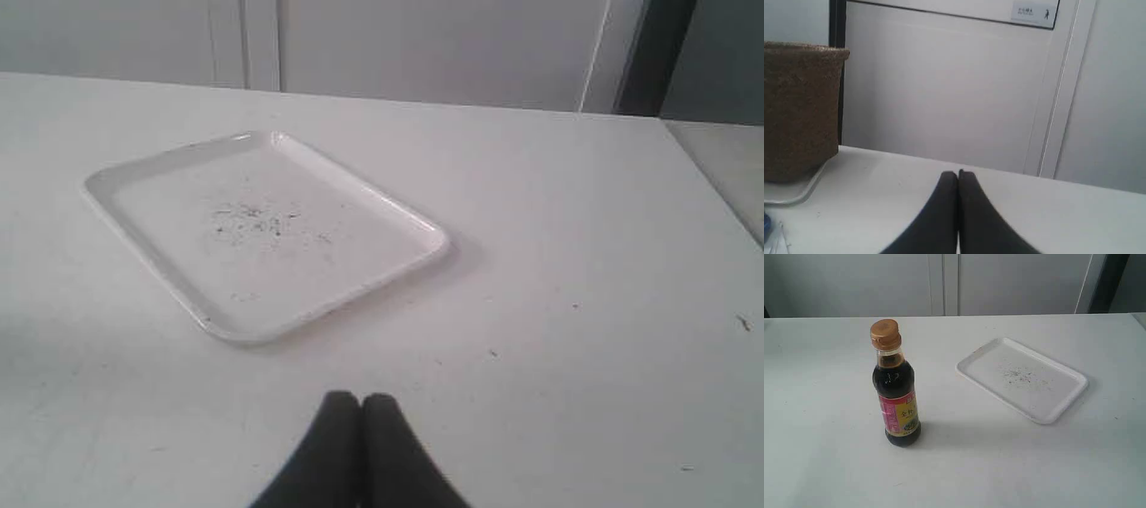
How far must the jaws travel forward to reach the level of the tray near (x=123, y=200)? The tray near (x=123, y=200) is 38.5 centimetres ahead.
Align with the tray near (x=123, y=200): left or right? Left.
